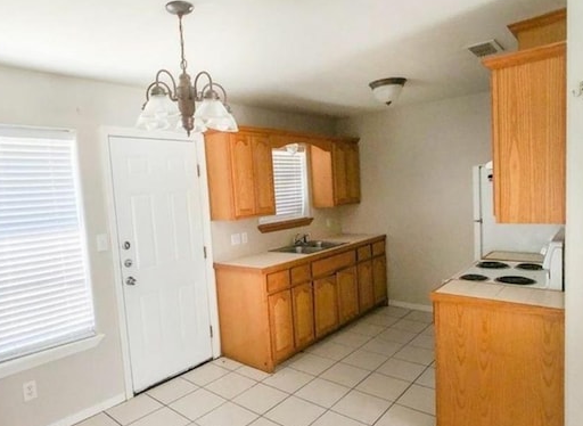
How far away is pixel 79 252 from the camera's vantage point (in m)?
2.57

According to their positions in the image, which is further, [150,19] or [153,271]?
[153,271]

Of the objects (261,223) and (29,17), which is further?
(261,223)

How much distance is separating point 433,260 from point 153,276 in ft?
10.1

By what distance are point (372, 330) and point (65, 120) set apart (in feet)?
11.1

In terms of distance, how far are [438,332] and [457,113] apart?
273 cm

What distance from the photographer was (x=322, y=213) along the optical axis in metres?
4.73

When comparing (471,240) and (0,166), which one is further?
(471,240)

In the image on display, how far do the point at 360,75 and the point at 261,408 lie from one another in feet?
8.56

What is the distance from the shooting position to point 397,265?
4.64 meters

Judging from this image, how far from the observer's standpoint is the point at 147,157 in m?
2.95

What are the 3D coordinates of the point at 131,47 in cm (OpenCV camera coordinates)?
(-93, -96, 213)

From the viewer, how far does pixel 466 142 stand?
404 cm

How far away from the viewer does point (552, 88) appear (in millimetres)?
1819

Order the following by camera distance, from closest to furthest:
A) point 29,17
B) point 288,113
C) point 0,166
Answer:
1. point 29,17
2. point 0,166
3. point 288,113

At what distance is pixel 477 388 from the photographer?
6.79ft

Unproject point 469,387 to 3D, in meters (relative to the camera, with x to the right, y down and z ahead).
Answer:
(0.99, 0.97, 2.09)

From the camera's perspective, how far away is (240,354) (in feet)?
10.9

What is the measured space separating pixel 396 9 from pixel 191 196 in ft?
7.03

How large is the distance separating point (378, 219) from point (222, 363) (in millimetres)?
2585

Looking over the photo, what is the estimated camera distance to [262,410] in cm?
256

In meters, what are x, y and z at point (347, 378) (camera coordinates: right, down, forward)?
(0.44, 1.32, 2.96)

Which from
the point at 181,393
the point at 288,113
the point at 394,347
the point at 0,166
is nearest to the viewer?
the point at 0,166
